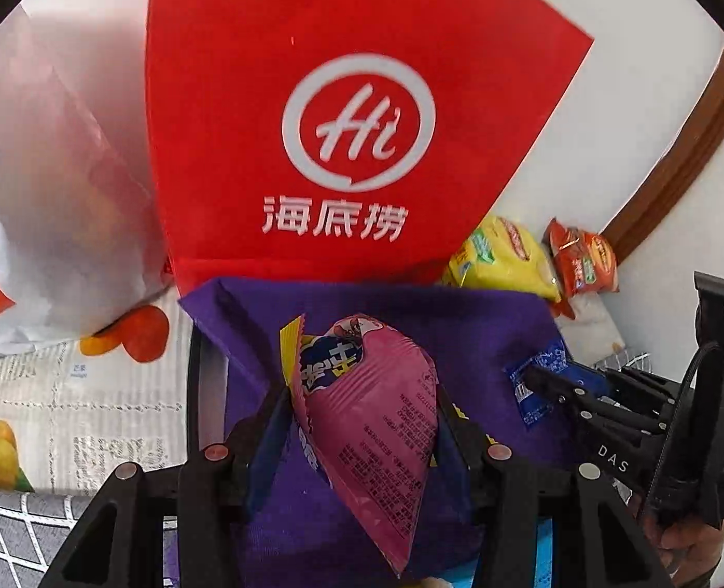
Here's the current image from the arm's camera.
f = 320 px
Q1. Which is the more distant of the pink packet at pixel (373, 427) and the red bag at pixel (352, 131)?
A1. red bag

Q2. Which is the more distant of the surface at (479, 304) and the surface at (138, 520)?
A2. surface at (479, 304)

Q3. Which is the more distant of the surface at (287, 301) and the surface at (393, 408)?
A3. surface at (287, 301)

Q4. Which is the more distant of the surface at (209, 353) and the surface at (365, 417)?
A4. surface at (209, 353)

Q5. depth from camera for the surface at (469, 462)
Report lengths in m. Leave out the unit.
A5. 0.070

Q6. Can you estimate how far the red bag at pixel (352, 131) is from the surface at (469, 462) in m? Leave out the unit.
A6. 0.159

Q7. What's the as-the-crow-flies distance from the pink packet at pixel (373, 427) to the surface at (393, 408) in m? Leave out the unit.
A7. 0.008

